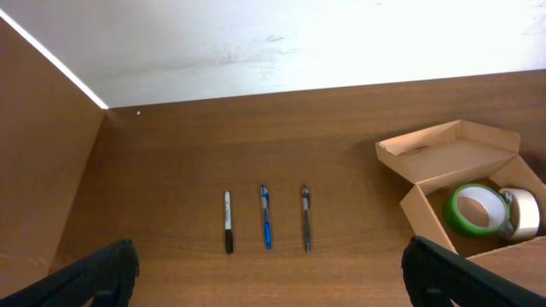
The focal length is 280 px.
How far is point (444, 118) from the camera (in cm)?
65.3
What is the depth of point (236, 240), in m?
0.576
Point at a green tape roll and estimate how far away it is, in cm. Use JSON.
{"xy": [479, 193], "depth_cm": 50.3}
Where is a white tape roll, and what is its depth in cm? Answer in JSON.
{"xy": [520, 229], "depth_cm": 45.5}
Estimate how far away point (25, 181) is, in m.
0.562
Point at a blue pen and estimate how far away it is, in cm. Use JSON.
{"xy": [264, 188], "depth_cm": 61.7}
